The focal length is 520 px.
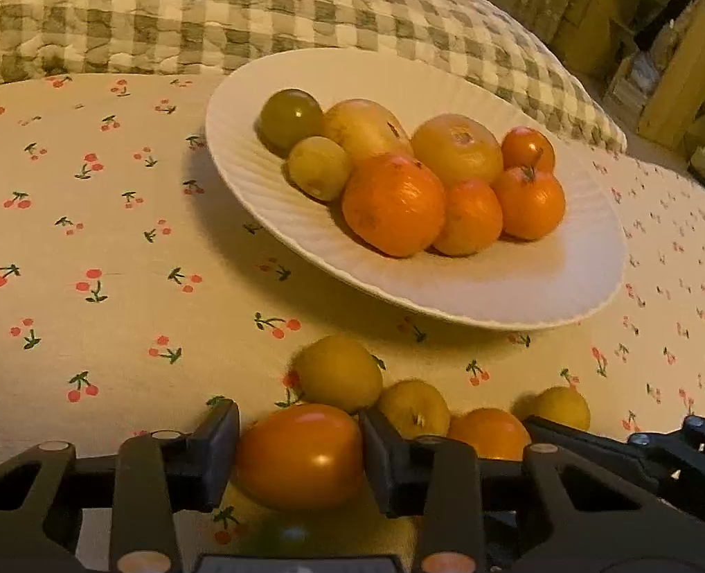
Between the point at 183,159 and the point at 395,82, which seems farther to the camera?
the point at 395,82

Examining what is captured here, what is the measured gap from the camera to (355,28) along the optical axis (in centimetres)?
32.7

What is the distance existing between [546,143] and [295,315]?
0.160 m

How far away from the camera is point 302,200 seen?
0.690 feet

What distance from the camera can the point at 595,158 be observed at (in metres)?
0.406

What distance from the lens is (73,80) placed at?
263 millimetres

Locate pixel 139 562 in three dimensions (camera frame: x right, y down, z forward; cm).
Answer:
(-2.8, 3.7, 5.8)

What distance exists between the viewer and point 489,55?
371mm

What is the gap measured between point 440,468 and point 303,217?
0.420 feet

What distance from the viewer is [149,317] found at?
0.589 feet

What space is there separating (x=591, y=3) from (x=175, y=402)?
2426mm

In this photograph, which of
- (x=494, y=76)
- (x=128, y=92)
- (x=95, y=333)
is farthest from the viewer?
(x=494, y=76)

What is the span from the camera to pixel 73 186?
0.213 metres

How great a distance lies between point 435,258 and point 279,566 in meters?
0.179

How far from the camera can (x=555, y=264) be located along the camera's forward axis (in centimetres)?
22.6

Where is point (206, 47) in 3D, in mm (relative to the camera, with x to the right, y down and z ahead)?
(-89, -153, 294)

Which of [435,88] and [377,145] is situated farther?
[435,88]
